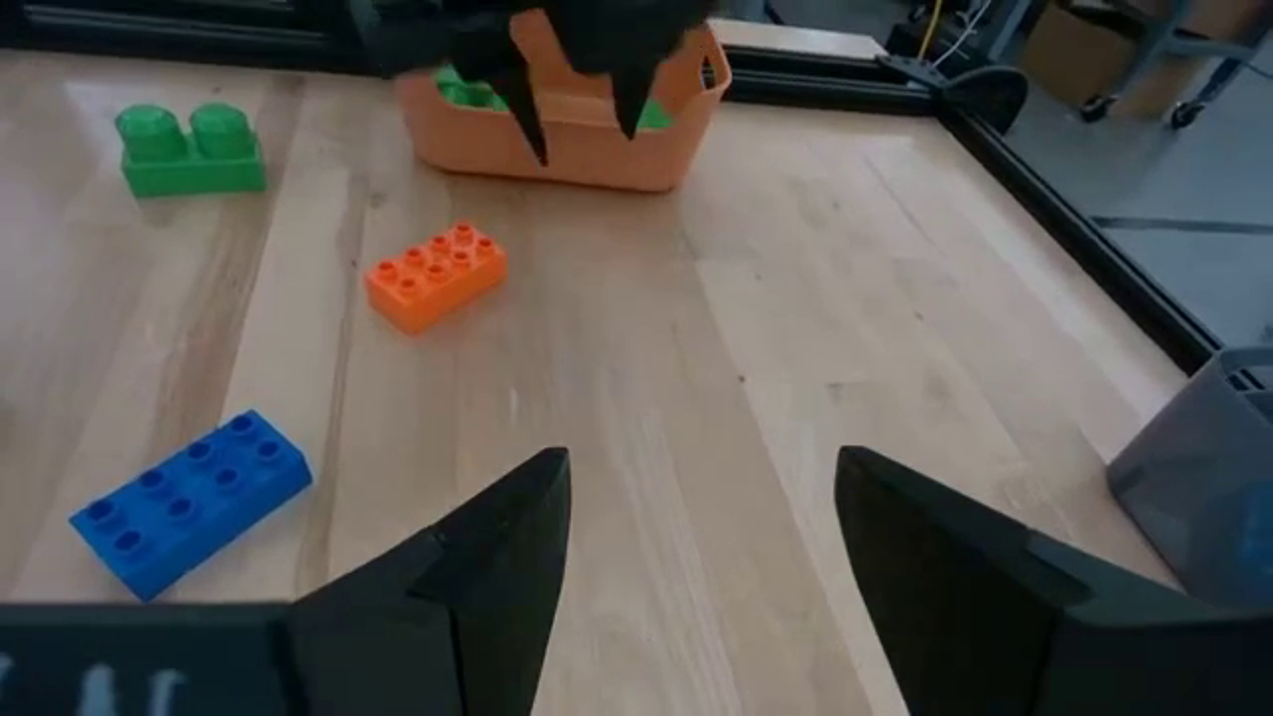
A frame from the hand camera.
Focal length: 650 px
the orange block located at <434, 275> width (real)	3.7 centimetres
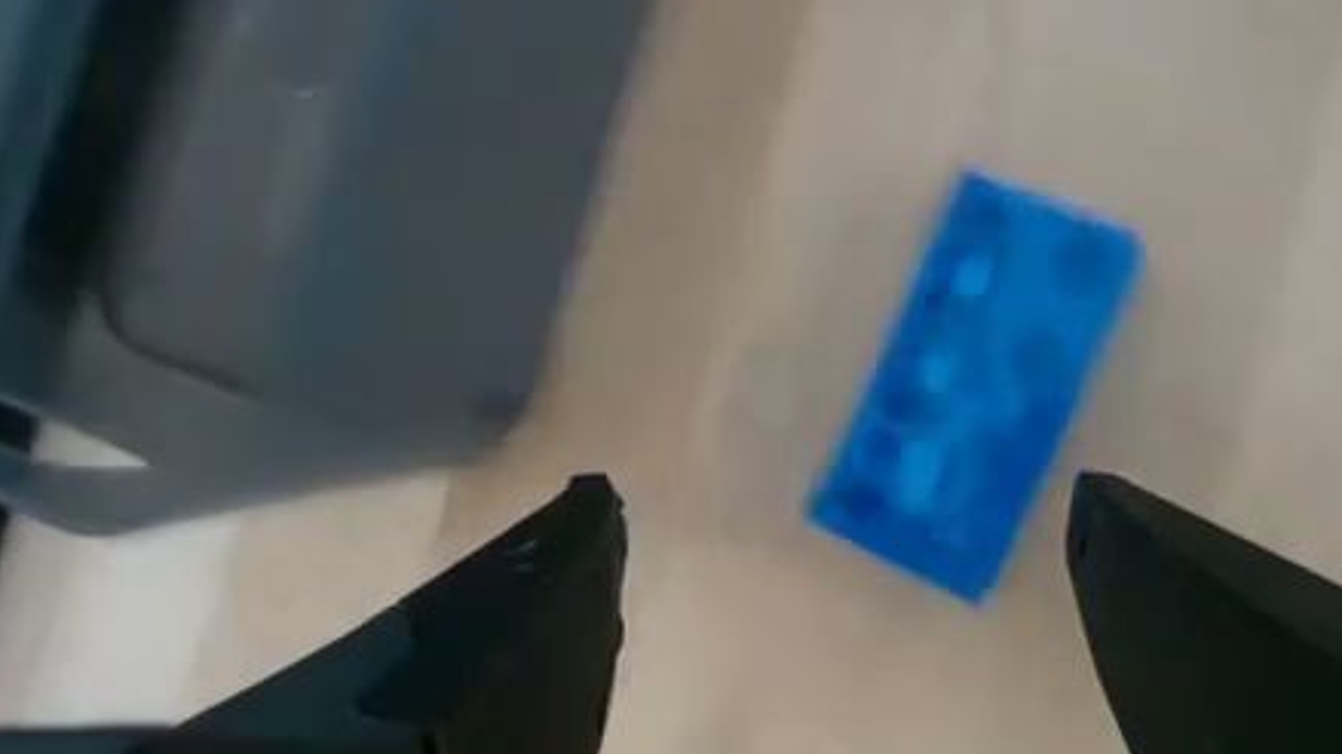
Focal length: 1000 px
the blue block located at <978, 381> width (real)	3.1 centimetres
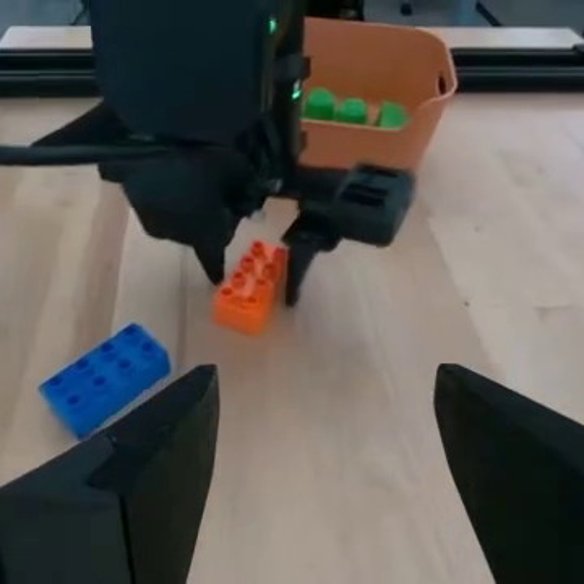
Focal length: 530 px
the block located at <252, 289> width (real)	3.5 centimetres
